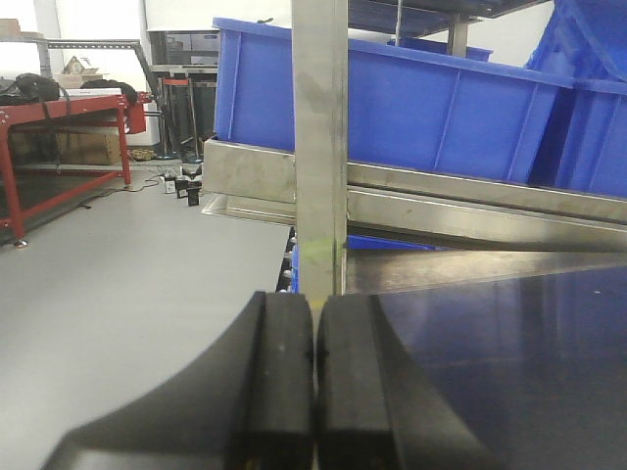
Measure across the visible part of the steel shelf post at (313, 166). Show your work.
Physical size ≈ 6.6 cm
Edges: (295, 166), (347, 166)
Apparent size = 347 - 295 = 52 px
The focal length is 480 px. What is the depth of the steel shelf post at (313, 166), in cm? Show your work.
Distance = focal length * physical size / apparent size = 480 * 6.6 / 52 = 60.9 cm
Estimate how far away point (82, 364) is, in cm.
158.1
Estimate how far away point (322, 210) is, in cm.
61.8
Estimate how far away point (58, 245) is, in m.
2.676
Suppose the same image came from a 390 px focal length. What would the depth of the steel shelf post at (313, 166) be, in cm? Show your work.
Distance = focal length * physical size / apparent size = 390 * 6.6 / 52 = 49.5 cm
